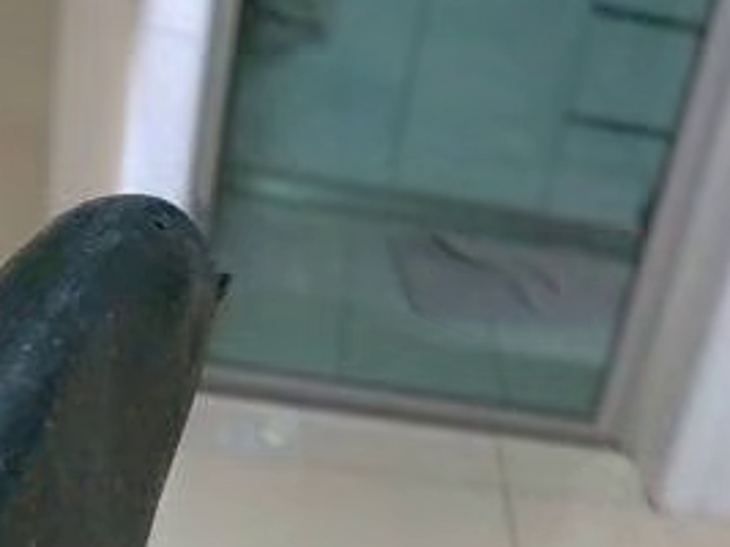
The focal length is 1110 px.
distance camera to point (151,233) = 9.1 cm
distance camera to point (709,58) = 114.9 cm
distance camera to point (113,6) = 96.1 cm
distance camera to point (39,151) = 85.5 cm
